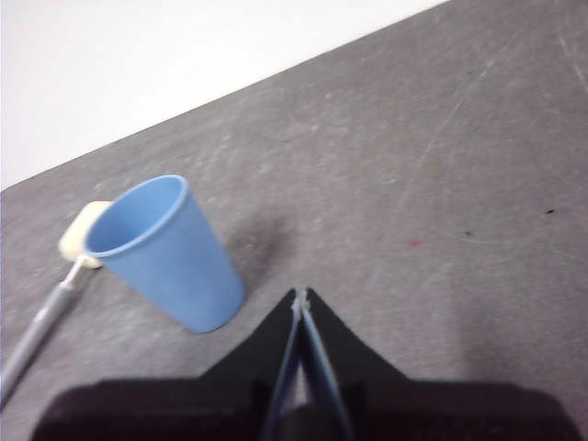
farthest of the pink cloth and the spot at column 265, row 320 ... not in frame
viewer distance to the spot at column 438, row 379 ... 23 centimeters
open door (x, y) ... no open door in this image
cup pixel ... column 165, row 250
